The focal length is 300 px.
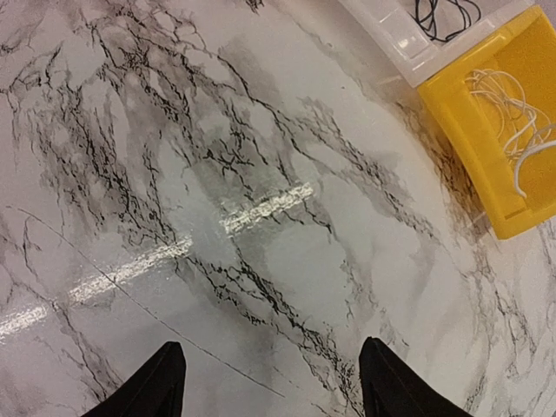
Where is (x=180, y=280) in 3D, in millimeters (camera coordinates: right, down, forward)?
(-46, 38, 146)

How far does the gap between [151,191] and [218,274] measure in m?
0.055

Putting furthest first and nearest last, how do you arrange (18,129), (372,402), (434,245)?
1. (434,245)
2. (18,129)
3. (372,402)

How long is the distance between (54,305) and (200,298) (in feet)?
0.278

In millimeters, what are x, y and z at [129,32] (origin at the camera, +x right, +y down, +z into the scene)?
(-90, -110, 153)

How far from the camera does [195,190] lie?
0.500 feet

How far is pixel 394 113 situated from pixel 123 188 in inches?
6.86

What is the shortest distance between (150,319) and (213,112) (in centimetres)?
11.6

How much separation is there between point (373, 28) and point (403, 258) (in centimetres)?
14.5

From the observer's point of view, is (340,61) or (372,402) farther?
(340,61)

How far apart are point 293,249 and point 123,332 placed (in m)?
0.102

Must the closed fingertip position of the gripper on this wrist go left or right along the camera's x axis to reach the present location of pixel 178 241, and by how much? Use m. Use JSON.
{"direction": "left", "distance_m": 0.048}

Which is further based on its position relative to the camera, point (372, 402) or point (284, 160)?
point (284, 160)

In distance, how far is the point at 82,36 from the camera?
0.480 ft

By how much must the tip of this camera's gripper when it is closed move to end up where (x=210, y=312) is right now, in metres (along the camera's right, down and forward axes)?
(-0.032, 0.003, 0.053)

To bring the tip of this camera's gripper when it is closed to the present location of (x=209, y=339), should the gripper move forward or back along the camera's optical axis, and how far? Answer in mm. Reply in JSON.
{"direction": "forward", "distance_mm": 51}

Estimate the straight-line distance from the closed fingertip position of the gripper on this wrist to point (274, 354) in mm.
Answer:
65

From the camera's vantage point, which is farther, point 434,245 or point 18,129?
point 434,245

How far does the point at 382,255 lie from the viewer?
0.171 metres

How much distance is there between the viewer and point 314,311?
158 mm

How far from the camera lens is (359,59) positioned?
18.4 cm

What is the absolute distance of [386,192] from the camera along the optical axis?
0.176 meters

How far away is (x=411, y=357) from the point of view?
16.8cm

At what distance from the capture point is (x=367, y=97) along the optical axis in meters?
0.181

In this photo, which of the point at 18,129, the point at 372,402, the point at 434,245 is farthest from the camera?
the point at 434,245

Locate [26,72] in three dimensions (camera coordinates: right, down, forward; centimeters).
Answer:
(-15.9, -8.7, 13.6)

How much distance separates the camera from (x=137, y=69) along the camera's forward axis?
0.500 ft
